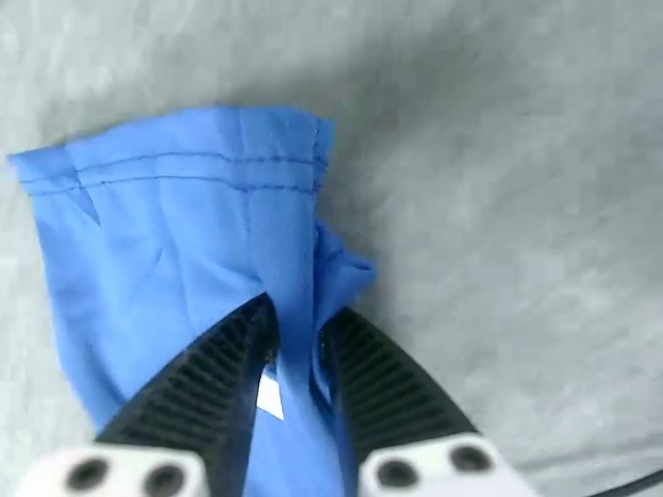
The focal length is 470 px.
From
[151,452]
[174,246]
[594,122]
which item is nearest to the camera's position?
[151,452]

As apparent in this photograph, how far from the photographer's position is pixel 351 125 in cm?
16.1

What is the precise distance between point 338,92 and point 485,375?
115 millimetres

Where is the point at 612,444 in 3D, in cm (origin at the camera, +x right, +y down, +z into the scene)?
(10.2, 7.2, 16.7)

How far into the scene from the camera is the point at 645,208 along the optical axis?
14.1 cm

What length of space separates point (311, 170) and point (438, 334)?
0.080 m

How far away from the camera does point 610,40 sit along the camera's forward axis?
130 millimetres

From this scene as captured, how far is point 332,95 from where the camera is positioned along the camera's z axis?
0.161 meters

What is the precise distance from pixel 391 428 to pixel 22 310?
9.19 inches

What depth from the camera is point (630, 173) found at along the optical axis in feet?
0.456

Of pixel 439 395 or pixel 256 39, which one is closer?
pixel 439 395

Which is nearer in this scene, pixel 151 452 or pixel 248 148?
pixel 151 452

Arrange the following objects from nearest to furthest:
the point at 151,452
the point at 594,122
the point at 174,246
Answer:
the point at 151,452 → the point at 594,122 → the point at 174,246

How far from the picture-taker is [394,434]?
85mm

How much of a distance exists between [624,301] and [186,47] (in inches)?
6.81

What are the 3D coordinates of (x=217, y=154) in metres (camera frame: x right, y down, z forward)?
(-0.036, -0.029, 0.155)

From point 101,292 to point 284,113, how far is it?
0.118 metres

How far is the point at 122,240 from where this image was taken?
0.186 metres

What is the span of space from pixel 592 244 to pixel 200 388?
0.125 metres

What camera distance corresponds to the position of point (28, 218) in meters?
0.225

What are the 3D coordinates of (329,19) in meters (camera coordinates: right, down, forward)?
(0.002, -0.072, 0.153)

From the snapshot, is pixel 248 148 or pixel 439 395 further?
pixel 248 148

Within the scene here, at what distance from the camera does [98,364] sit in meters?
0.220
